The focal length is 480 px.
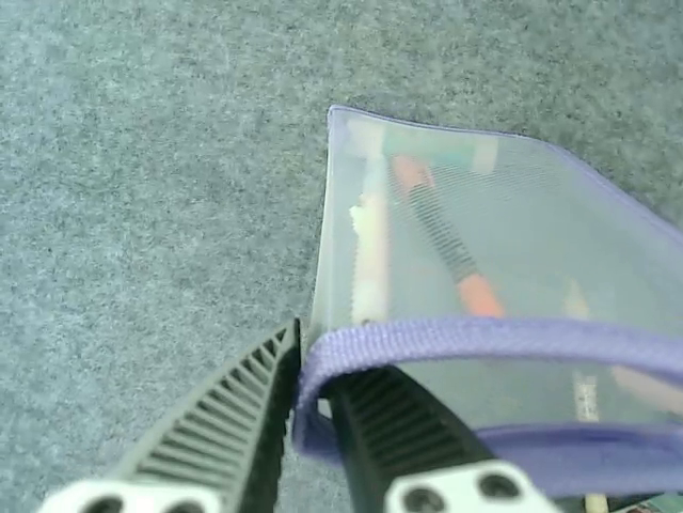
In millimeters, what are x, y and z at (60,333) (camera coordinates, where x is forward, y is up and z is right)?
(278, -44, -160)

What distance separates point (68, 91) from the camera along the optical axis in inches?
11.37

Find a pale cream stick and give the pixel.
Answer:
[370, 247]

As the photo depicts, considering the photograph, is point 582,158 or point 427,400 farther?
point 582,158

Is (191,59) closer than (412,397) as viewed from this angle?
No

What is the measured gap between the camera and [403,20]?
0.955ft

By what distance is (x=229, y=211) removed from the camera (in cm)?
28.3

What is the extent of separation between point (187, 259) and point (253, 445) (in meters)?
0.210

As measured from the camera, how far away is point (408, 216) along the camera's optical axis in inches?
10.39

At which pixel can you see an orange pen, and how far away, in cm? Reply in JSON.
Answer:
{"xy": [443, 241], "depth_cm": 26.2}

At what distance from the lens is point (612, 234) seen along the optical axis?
0.265m

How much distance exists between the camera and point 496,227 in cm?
26.4

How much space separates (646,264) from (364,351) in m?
0.229

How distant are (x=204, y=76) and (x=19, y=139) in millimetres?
116

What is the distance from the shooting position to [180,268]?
28.0cm

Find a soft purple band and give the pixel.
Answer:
[512, 340]

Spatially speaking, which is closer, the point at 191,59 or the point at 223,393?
the point at 223,393

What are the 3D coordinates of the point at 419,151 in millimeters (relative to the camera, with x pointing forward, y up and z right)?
(269, 59, 45)

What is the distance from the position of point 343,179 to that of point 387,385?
7.12 inches

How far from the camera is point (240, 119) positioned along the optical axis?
286 millimetres
